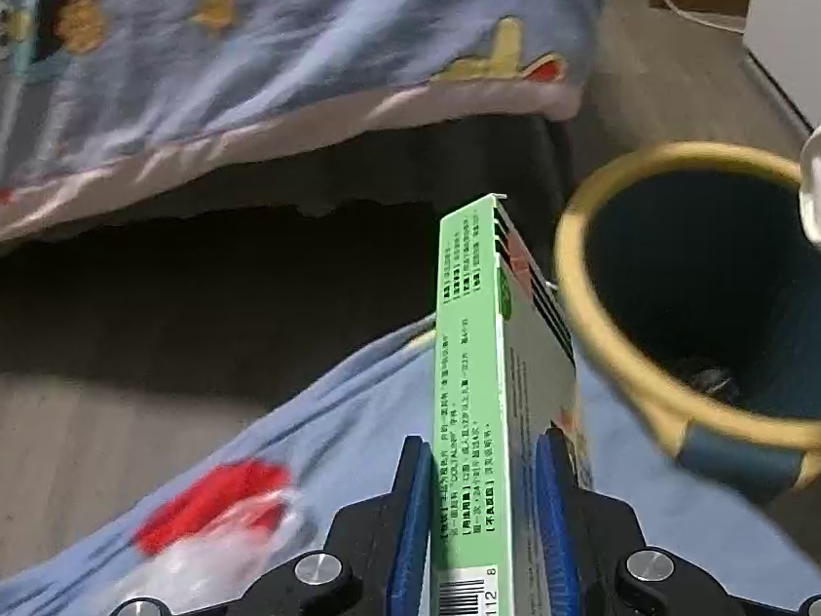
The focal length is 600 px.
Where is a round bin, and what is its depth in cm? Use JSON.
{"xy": [741, 327], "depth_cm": 51.6}
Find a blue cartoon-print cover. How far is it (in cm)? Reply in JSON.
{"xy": [313, 443], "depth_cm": 29.8}
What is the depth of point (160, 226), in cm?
75.7
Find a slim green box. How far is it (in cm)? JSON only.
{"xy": [478, 443], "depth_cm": 11.8}
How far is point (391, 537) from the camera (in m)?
0.090
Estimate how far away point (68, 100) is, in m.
0.423
